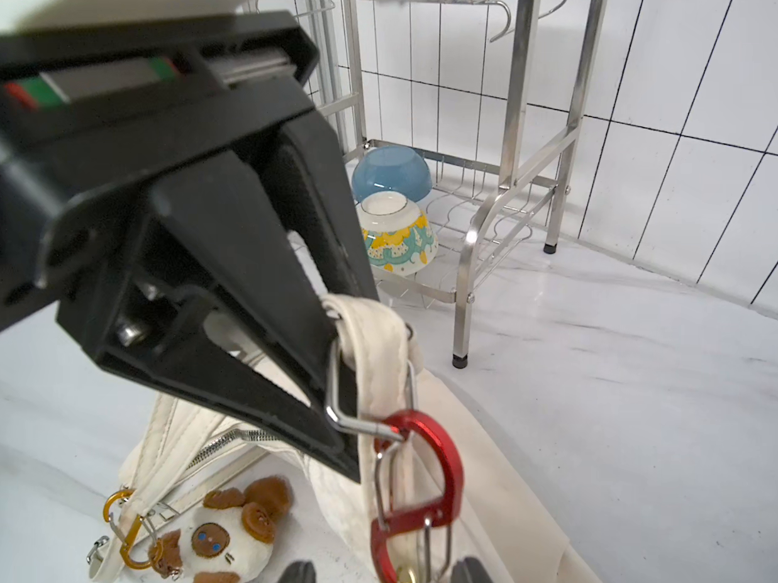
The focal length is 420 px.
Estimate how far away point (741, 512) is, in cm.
32.5
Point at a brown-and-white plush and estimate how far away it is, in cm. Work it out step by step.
Position in the image: (221, 545)
Edges: (201, 504), (261, 569)
Span in the image = sqrt((261 - 201)^2 + (569 - 504)^2) = 88 px
Real span: about 6.0 cm
Depth = focal length * real span / span in the image = 420 * 6.0 / 88 = 28.6 cm
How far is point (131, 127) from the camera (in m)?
0.070
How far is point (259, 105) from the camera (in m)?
0.092
